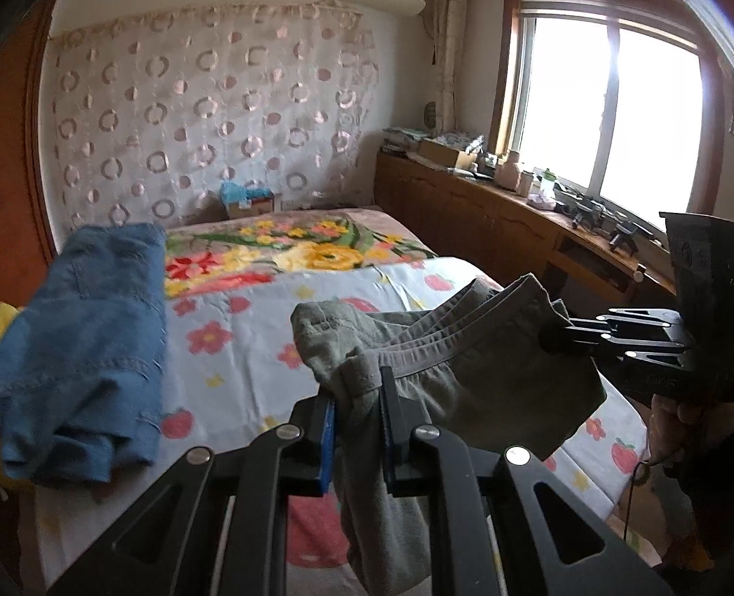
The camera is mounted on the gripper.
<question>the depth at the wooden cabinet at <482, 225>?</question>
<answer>Approximately 1.50 metres.</answer>
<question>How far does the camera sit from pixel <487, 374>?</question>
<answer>Somewhere near 0.17 metres.</answer>
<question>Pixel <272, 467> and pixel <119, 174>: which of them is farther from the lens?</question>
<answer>Pixel <119, 174>, it's more distant.</answer>
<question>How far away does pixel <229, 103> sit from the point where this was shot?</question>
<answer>The depth is 1.40 metres.</answer>
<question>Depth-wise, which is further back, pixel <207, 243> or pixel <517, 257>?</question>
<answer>Pixel <517, 257> is more distant.</answer>
